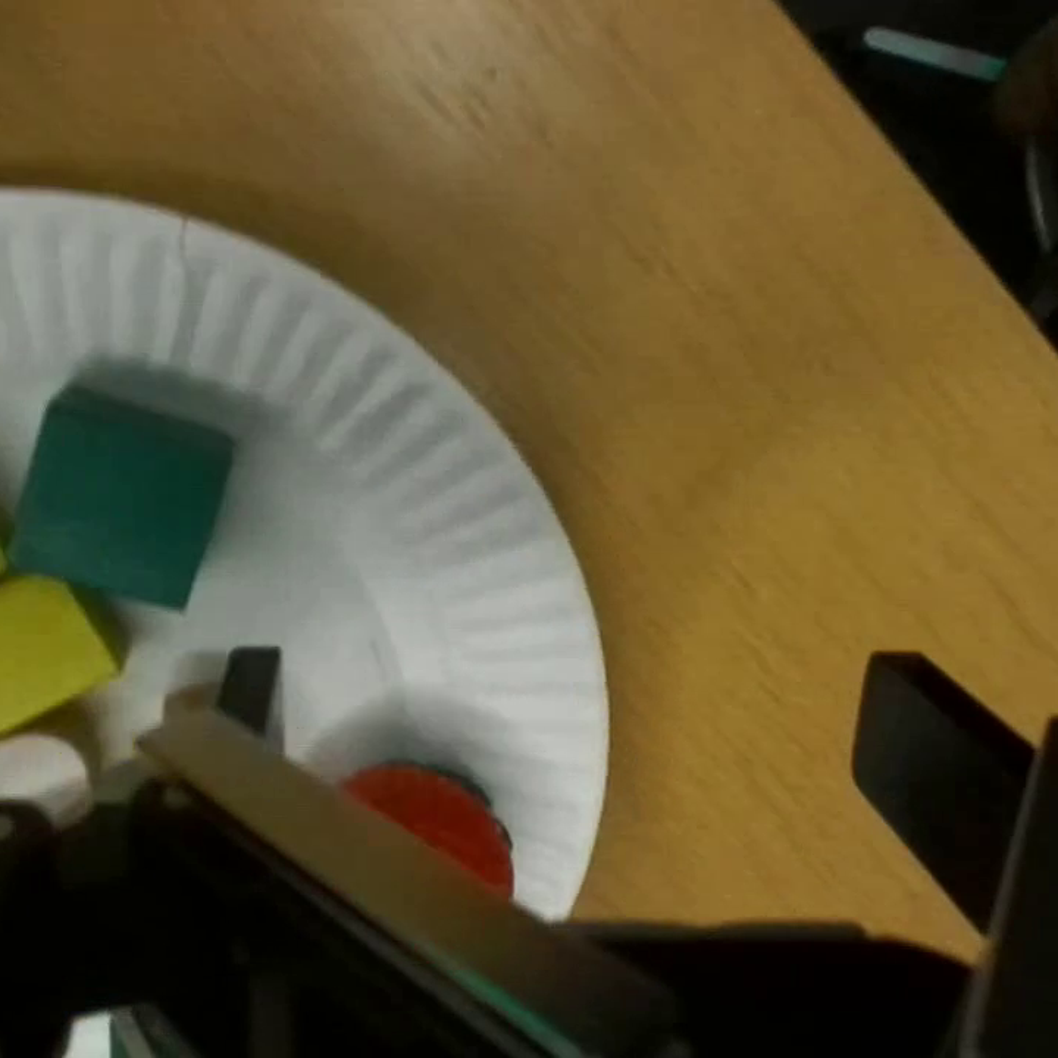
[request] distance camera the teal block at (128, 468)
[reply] 19.2 cm.
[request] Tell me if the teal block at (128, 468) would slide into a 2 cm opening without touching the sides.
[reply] No.
